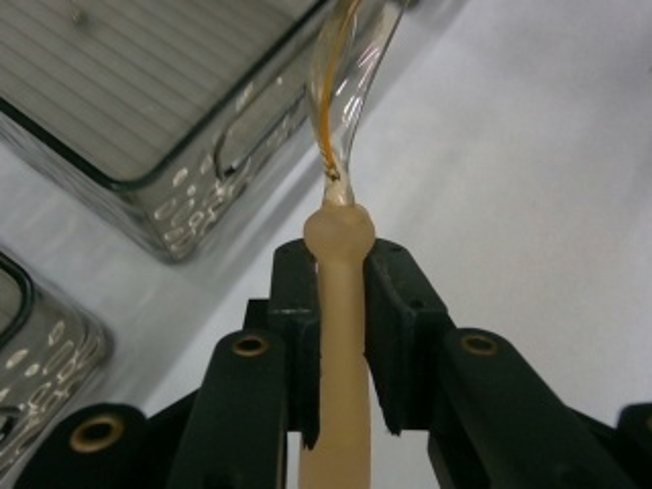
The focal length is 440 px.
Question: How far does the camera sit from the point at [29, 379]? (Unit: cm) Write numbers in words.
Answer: thirteen centimetres

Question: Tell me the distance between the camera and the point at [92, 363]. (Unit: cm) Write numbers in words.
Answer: sixteen centimetres

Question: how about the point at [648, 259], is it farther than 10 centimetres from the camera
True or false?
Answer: true

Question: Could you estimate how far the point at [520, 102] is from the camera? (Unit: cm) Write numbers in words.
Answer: twenty-five centimetres

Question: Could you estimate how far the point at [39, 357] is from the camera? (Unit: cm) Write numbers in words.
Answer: twelve centimetres

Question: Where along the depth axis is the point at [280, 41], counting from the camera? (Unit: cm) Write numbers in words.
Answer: fourteen centimetres

